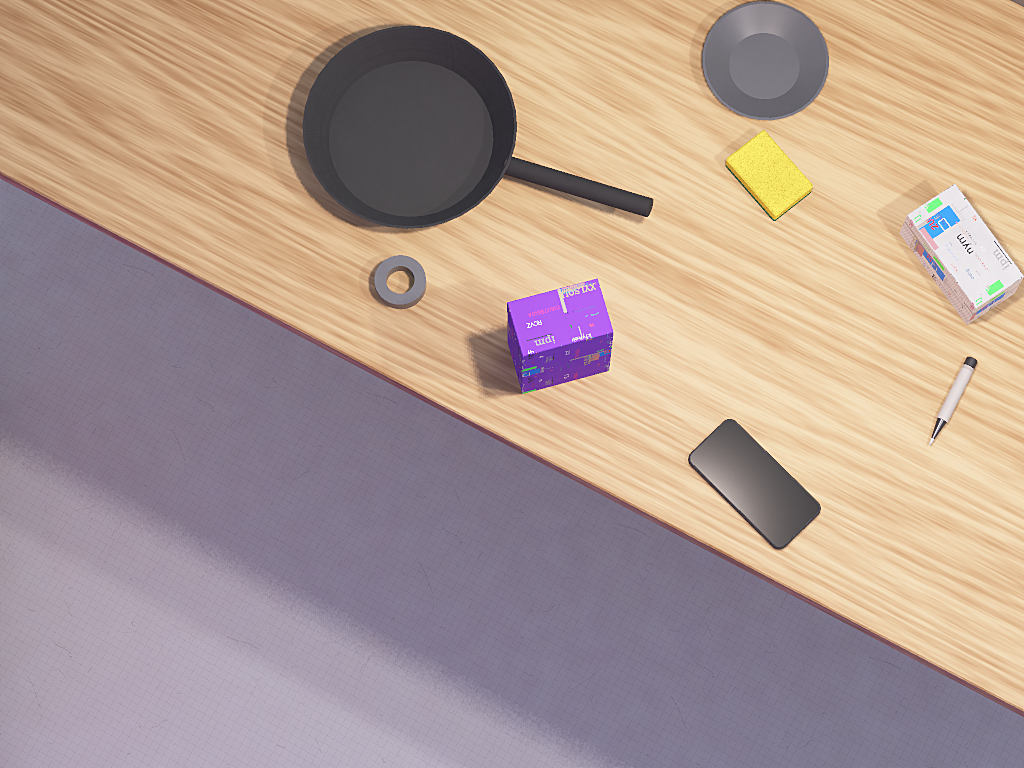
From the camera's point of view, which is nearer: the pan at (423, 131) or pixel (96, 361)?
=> the pan at (423, 131)
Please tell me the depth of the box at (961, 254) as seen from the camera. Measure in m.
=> approximately 3.23 metres
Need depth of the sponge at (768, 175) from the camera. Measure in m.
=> approximately 3.30 metres
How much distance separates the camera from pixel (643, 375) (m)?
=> approximately 3.26 metres
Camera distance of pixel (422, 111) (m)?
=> approximately 3.34 metres
